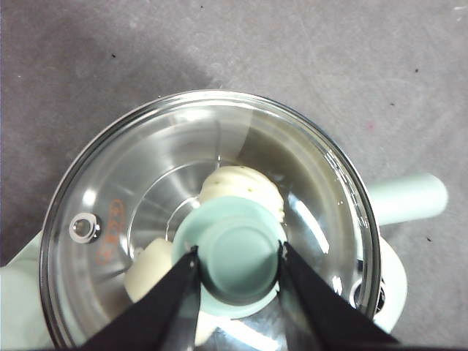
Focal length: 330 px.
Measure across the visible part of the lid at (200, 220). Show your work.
Physical size ≈ 15.5 cm
Edge pixels: (45, 220), (374, 220)
Size in pixels = 374 - 45 = 329 px
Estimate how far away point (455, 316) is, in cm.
34.2
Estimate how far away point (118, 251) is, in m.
0.178
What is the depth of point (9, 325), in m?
0.202
